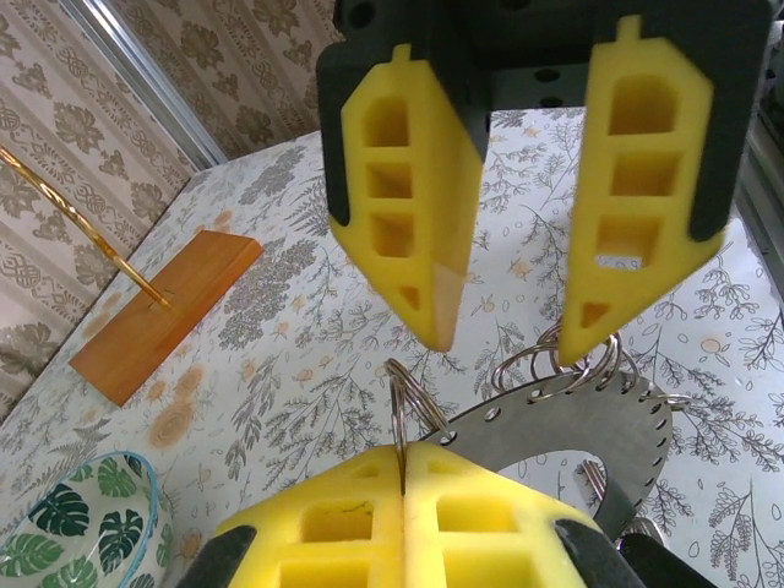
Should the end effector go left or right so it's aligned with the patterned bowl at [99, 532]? left
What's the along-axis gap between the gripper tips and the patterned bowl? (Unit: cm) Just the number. 15.1
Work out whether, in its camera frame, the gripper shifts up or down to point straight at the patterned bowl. down
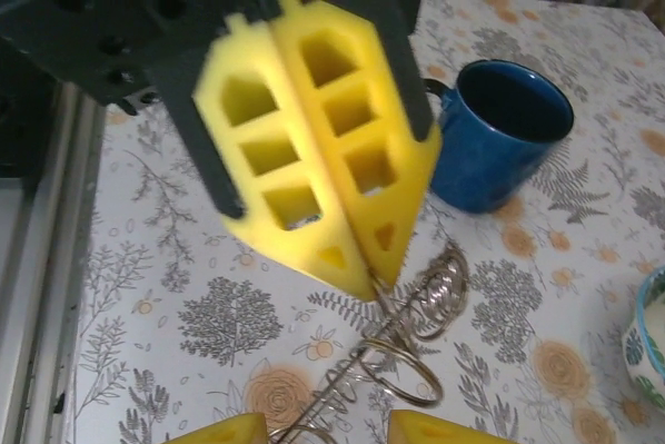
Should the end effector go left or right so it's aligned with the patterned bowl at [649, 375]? right
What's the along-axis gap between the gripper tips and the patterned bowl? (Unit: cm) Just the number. 13.7
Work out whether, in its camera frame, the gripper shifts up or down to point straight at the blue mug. up
